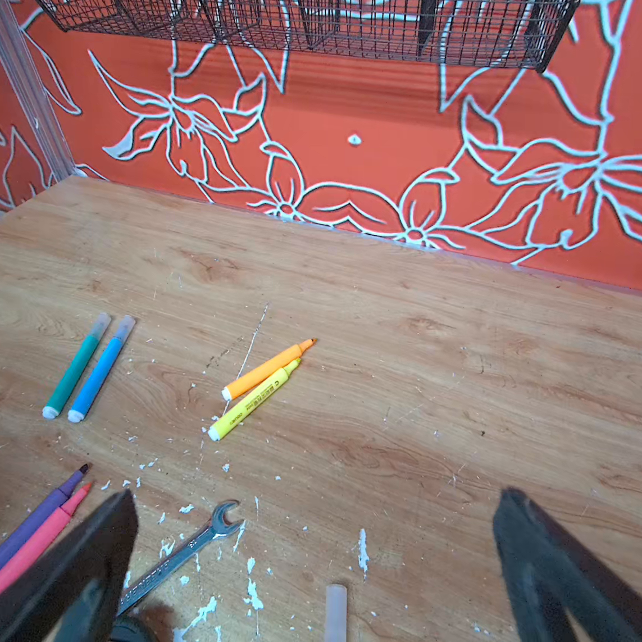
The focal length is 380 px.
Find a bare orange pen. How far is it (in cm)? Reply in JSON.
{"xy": [292, 353], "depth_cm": 43.6}
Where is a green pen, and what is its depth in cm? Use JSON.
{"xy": [67, 383], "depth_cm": 41.3}
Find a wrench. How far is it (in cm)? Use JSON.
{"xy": [217, 528], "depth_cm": 31.6}
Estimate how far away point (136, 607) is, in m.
0.28
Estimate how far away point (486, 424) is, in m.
0.39
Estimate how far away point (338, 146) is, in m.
0.59
